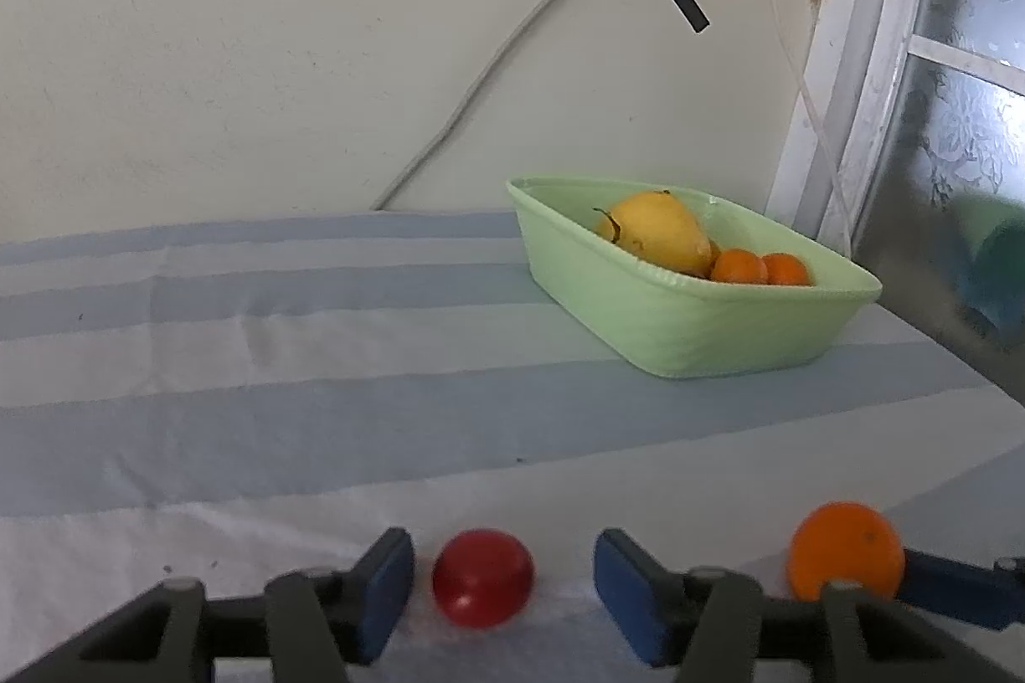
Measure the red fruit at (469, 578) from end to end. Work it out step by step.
Real size ≈ 2.5 cm
Edge pixels: (432, 578), (533, 578)
Size in pixels = 533 - 432 = 101 px
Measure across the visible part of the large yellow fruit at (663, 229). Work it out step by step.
Real size ≈ 5.8 cm
Edge pixels: (614, 205), (712, 254)
Size in pixels = √((712 - 614)² + (254 - 205)²) = 110 px
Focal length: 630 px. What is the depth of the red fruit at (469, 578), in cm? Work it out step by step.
Depth = focal length × real size / size in pixels = 630 × 2.5 / 101 = 15.6 cm
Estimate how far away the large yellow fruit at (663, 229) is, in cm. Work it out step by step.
Depth = focal length × real size / size in pixels = 630 × 5.8 / 110 = 33.2 cm
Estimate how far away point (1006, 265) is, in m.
0.43
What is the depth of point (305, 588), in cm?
9.4
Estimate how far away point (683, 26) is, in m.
0.47
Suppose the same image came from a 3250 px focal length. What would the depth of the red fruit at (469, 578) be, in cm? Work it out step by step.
Depth = focal length × real size / size in pixels = 3250 × 2.5 / 101 = 80.4 cm
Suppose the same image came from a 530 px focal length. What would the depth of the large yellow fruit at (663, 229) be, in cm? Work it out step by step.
Depth = focal length × real size / size in pixels = 530 × 5.8 / 110 = 27.9 cm
